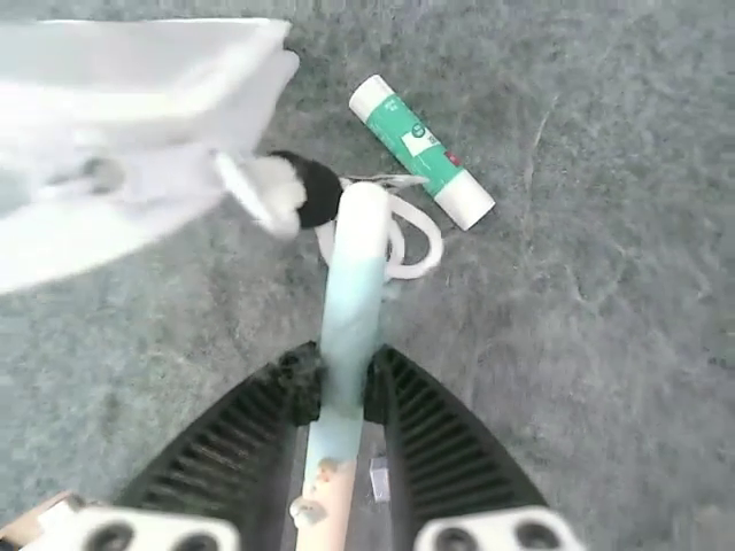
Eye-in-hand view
In this image, the depth of the spot at [28, 442] is roughly 11.4 inches.
Seen from the camera, of the spot at [617, 110] and the spot at [188, 441] the further one is the spot at [617, 110].
In the real scene, the spot at [281, 310] and the spot at [617, 110] are separated by 7.5 inches, point to point.
In camera coordinates, the spot at [281, 310] has a depth of 10.6 inches.
The z-distance from the camera to the spot at [89, 387] is 11.2 inches.
In this image, the depth of the spot at [620, 504] is roughly 9.9 inches.
From the viewpoint of this photo, the spot at [439, 162] is 9.5 inches away.
